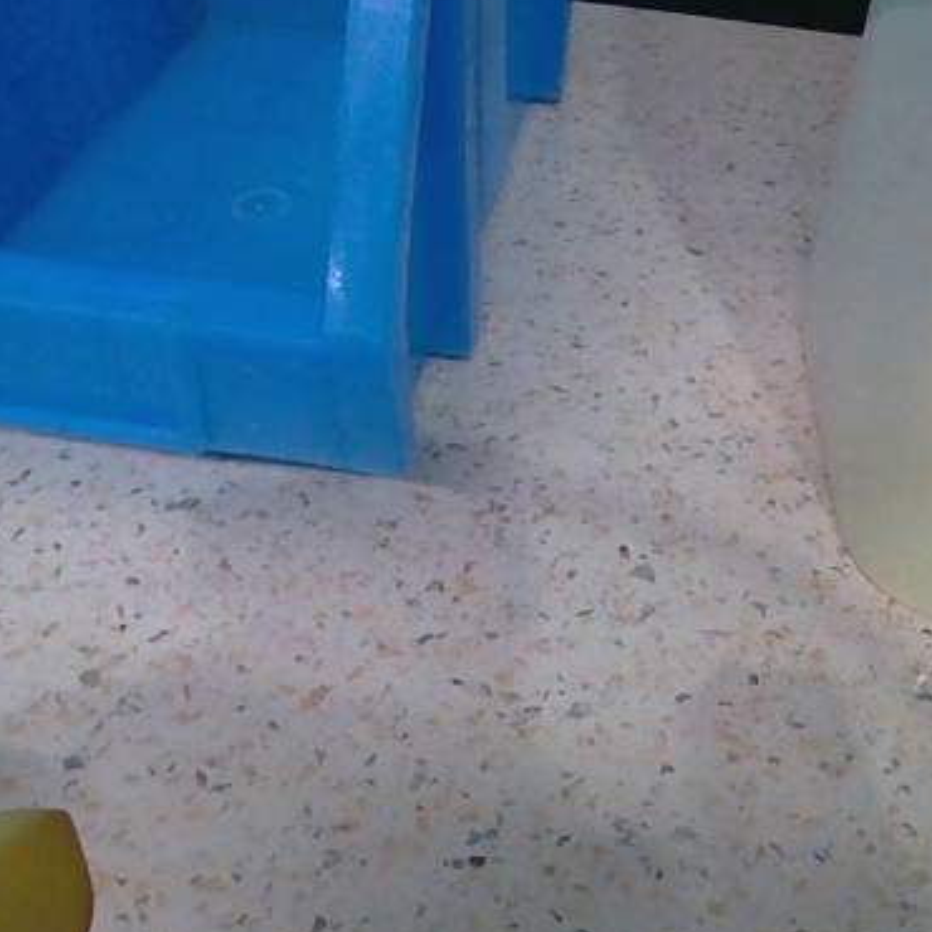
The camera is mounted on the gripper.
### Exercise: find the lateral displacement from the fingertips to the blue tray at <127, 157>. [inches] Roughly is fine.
5 inches to the left

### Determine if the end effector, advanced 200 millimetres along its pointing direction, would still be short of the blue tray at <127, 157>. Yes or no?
yes

